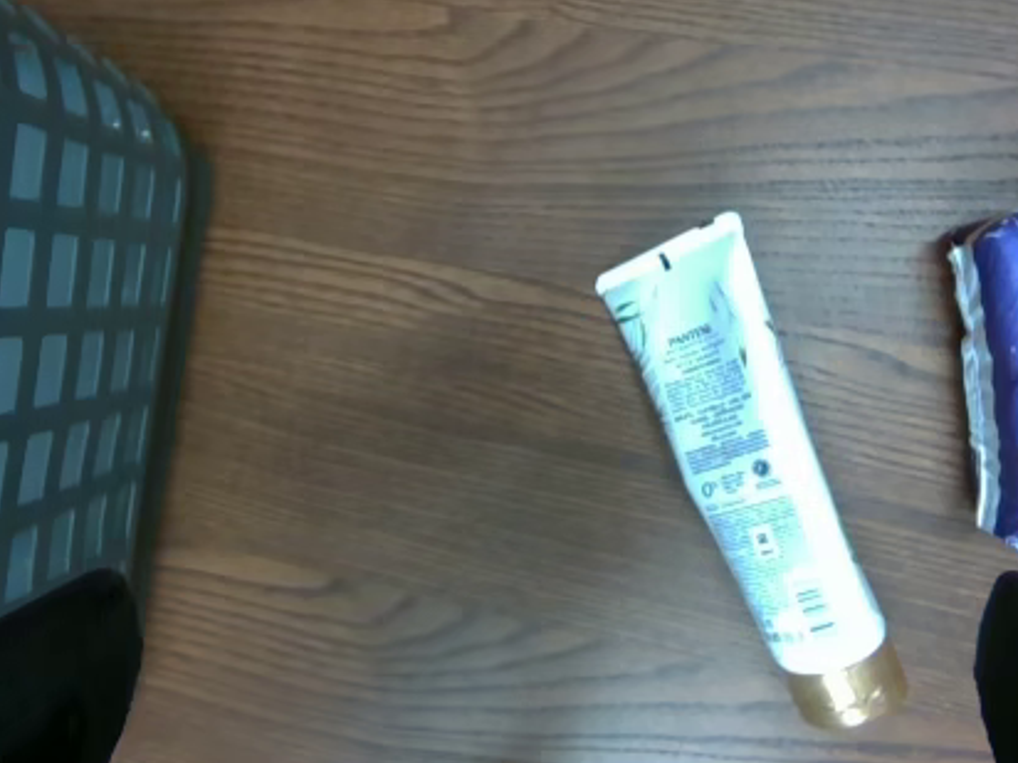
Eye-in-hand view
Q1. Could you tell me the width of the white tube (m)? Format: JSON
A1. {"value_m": 0.053}

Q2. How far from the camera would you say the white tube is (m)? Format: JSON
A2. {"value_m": 0.347}

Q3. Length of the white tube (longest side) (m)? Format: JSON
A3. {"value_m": 0.212}

